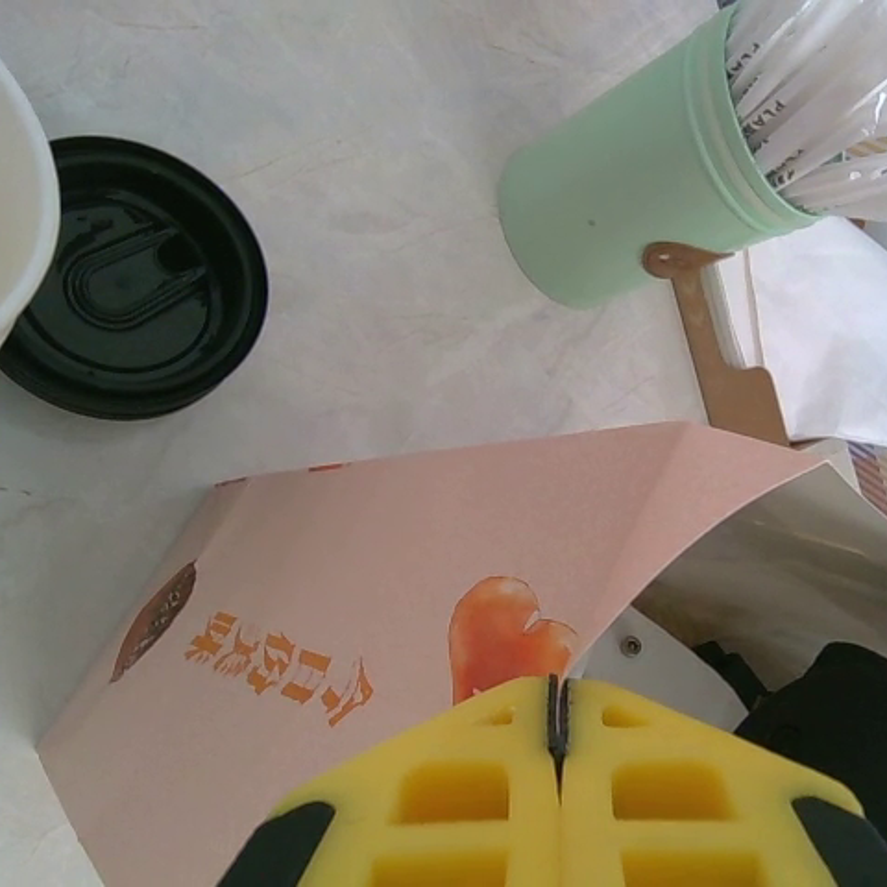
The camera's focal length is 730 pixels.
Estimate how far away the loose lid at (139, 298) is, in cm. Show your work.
Real span ~ 9.4 cm
Edges: (108, 418), (176, 159)
Apparent span = sqrt((176 - 108)**2 + (418 - 159)**2) = 268 px
Distance from the camera = focal length * real span / apparent span = 730 * 9.4 / 268 = 25.6 cm
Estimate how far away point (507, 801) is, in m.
0.070
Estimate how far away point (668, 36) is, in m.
0.555
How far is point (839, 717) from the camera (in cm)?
12.2
